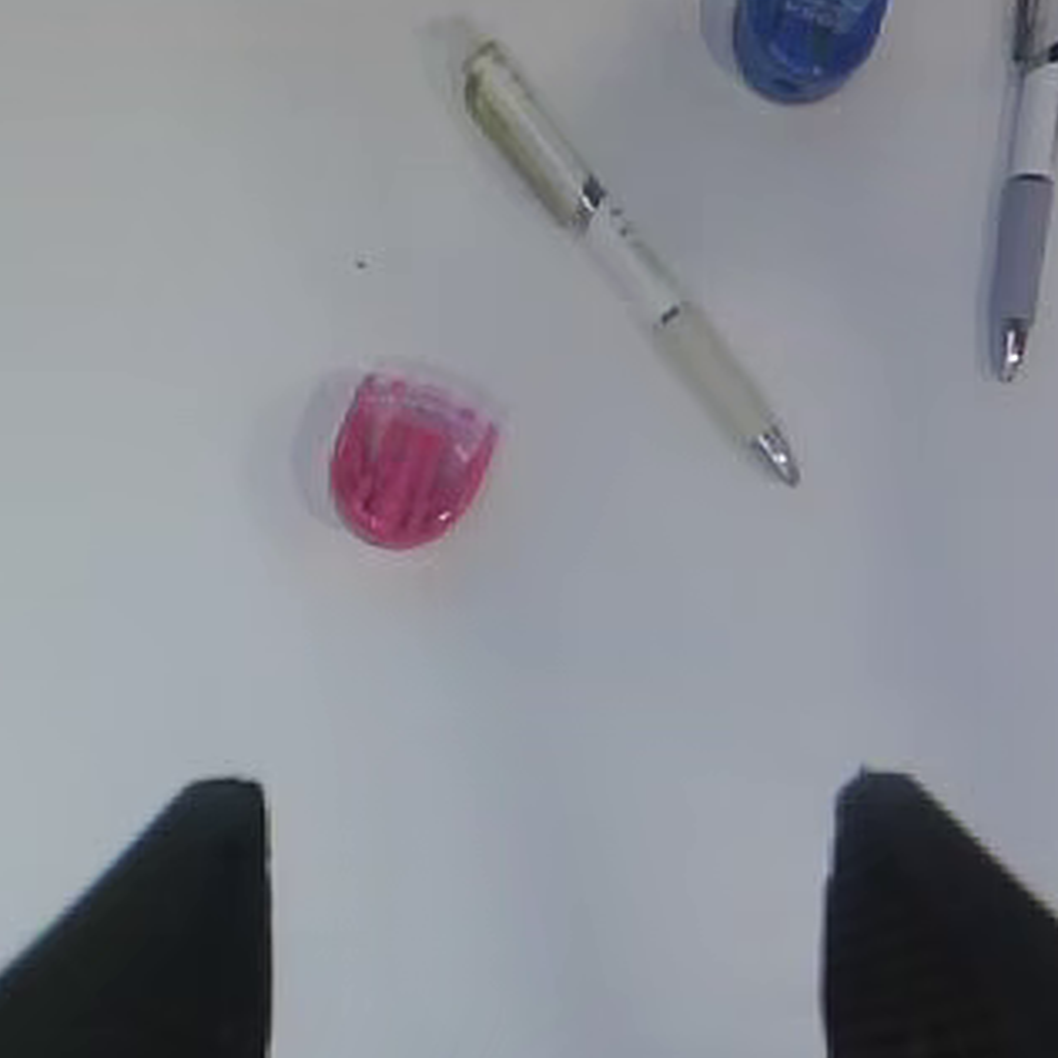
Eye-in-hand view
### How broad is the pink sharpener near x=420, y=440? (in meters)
0.036 m

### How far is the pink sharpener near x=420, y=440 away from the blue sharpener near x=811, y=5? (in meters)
0.154 m

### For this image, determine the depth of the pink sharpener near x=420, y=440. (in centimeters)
40.3 cm

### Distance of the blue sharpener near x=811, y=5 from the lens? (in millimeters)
429 mm

